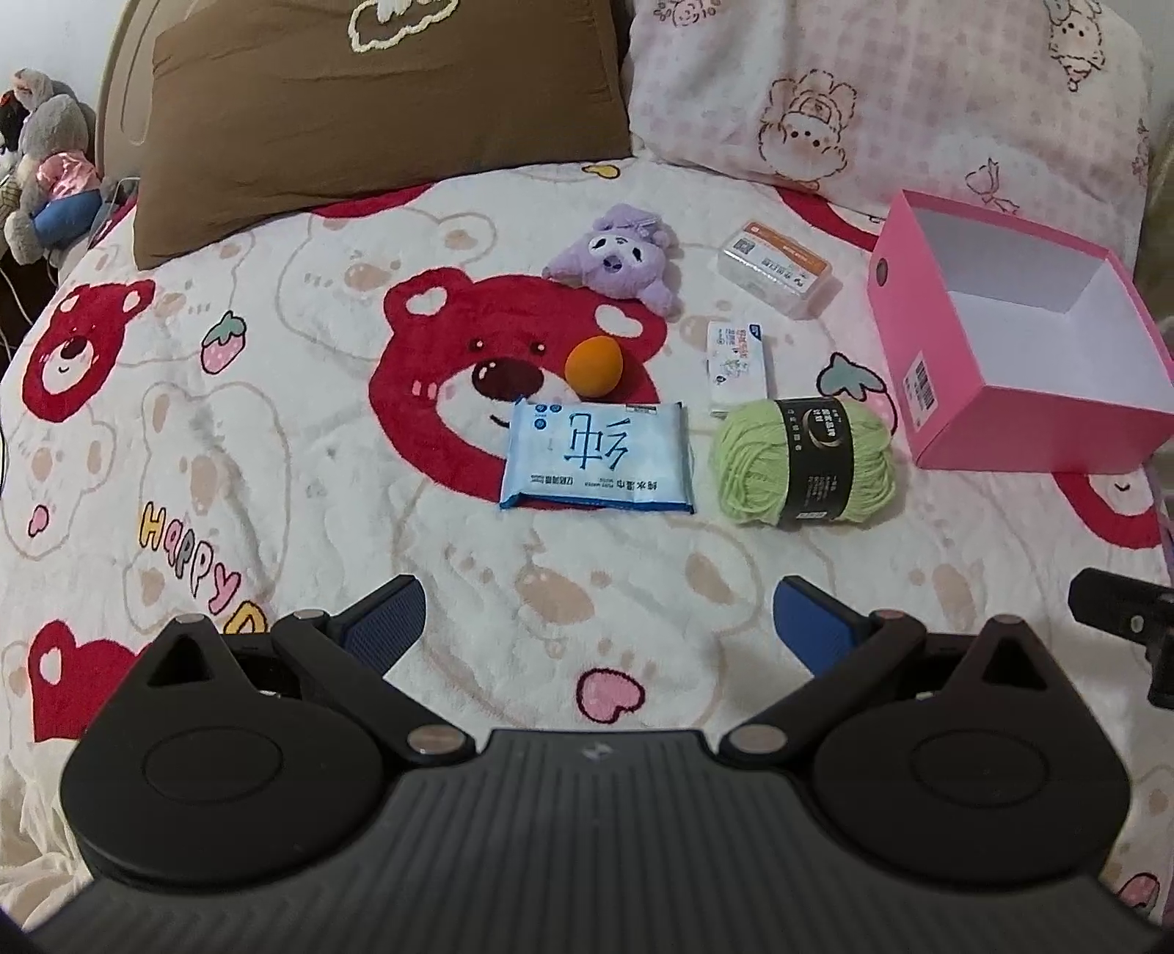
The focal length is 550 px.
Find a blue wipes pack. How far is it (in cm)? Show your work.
Position in the image: (599, 456)
Endpoints: (505, 453), (690, 458)
Apparent span = sqrt((690 - 505)^2 + (458 - 453)^2) = 185 px
Real span ≈ 12.5 cm
Depth = focal length * real span / apparent span = 550 * 12.5 / 185 = 37.2 cm
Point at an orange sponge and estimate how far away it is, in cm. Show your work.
Position in the image: (595, 365)
Endpoints: (573, 390), (618, 344)
Apparent span = sqrt((618 - 573)^2 + (390 - 344)^2) = 64 px
Real span ≈ 4.7 cm
Depth = focal length * real span / apparent span = 550 * 4.7 / 64 = 40.4 cm
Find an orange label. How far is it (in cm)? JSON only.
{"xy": [778, 270], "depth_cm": 42.0}
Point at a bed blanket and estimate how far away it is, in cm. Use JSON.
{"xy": [294, 456], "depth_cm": 37.4}
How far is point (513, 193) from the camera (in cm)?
50.4
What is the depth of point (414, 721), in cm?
6.3
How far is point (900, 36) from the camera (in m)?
0.349
